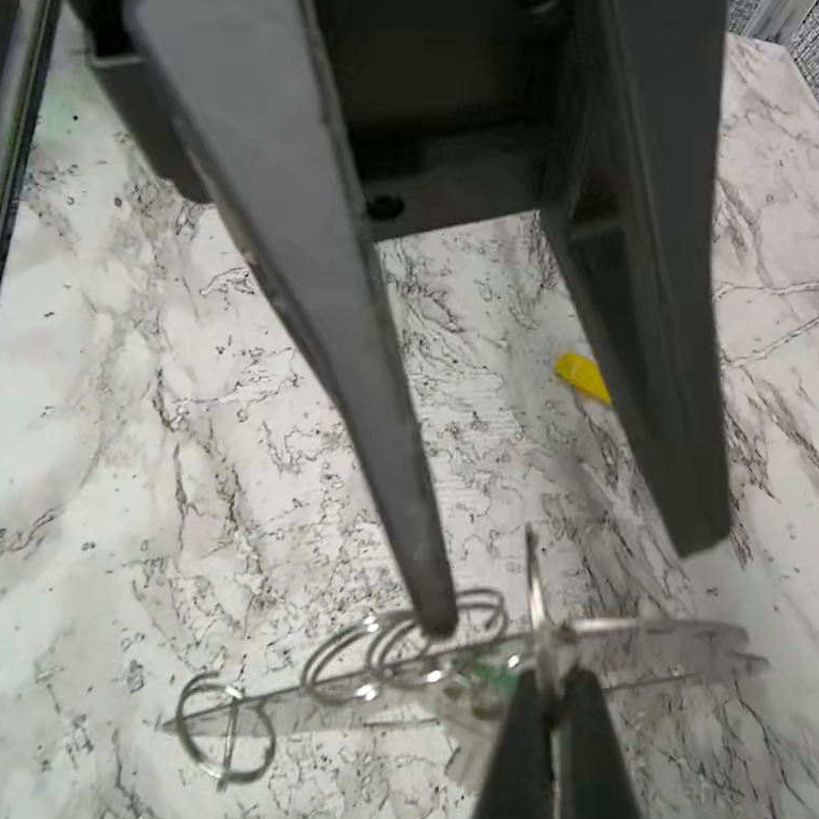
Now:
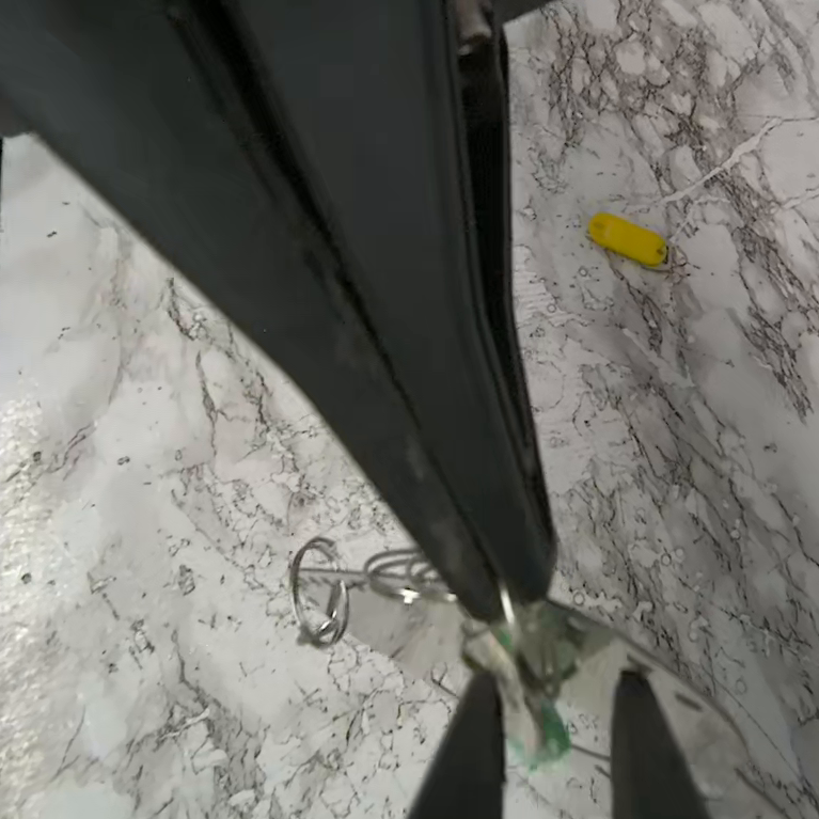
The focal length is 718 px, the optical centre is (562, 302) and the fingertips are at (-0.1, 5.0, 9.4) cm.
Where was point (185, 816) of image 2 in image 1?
out of view
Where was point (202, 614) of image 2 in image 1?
[147, 714]
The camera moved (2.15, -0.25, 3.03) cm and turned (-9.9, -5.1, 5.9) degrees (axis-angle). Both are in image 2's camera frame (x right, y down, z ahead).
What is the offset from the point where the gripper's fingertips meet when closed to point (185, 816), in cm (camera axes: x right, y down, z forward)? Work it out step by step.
Match in image 1: out of view, so can't triangulate
Estimated depth ~ 25.8 cm
Right of the camera ~ -13.5 cm
Down from the camera ~ 17.3 cm
Offset = (right, down, depth) - fingertips = (-13.5, 17.3, 25.8) - (-0.1, 5.0, 9.4) = (-13.4, 12.3, 16.4) cm
Between the fingers? no
